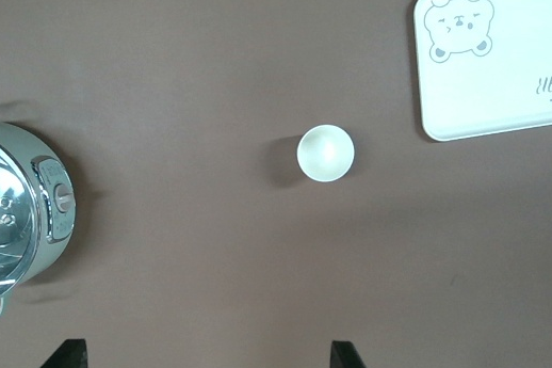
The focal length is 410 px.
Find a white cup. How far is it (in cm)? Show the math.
Position in the image: (327, 146)
Edge pixels: (297, 153), (354, 153)
Span in the image = 354 - 297 = 57 px
Physical span ~ 8.1 cm
Distance from the camera = focal length * physical span / span in the image = 410 * 8.1 / 57 = 58.3 cm
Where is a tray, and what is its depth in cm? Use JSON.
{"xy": [492, 36], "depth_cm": 61.0}
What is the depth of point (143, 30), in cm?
61.6
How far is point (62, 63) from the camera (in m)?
0.625
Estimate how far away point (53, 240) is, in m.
0.570
